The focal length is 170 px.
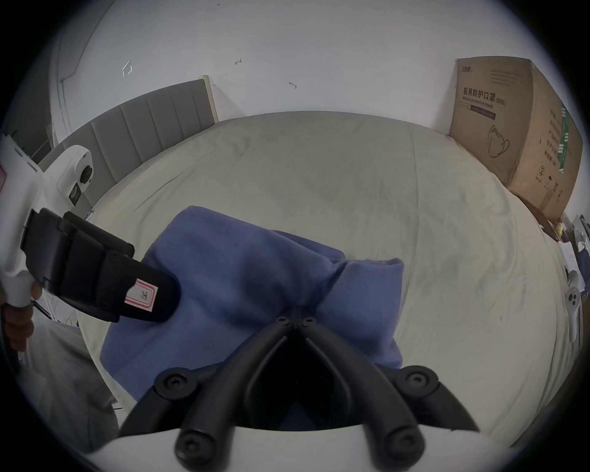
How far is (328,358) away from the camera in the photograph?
0.197ft

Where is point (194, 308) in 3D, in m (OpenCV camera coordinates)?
(-0.077, 0.056, 0.114)

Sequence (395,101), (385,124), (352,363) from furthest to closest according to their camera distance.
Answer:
1. (395,101)
2. (385,124)
3. (352,363)

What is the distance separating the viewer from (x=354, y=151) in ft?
1.08

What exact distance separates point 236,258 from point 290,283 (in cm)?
4.1

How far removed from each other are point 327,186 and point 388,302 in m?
0.18

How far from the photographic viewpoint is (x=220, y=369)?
0.168 ft

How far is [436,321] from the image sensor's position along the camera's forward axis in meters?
0.10

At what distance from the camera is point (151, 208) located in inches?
9.98

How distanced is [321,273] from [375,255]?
74 mm

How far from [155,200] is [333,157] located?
14.29 inches

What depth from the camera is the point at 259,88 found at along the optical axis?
31.52 inches

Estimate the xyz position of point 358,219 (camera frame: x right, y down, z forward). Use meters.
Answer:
(0.071, -0.019, 0.188)

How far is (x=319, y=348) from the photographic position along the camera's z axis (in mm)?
67

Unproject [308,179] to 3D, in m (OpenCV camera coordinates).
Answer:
(0.021, -0.086, 0.254)

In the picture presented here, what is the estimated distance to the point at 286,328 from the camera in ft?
0.27

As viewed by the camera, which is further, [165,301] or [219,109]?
[219,109]

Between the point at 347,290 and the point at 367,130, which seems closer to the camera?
the point at 347,290

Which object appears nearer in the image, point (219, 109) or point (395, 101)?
point (395, 101)

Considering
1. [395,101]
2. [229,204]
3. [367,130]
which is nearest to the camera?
[229,204]

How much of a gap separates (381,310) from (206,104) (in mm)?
1356

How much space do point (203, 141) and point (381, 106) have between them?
89.9cm

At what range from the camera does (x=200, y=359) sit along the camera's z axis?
94mm
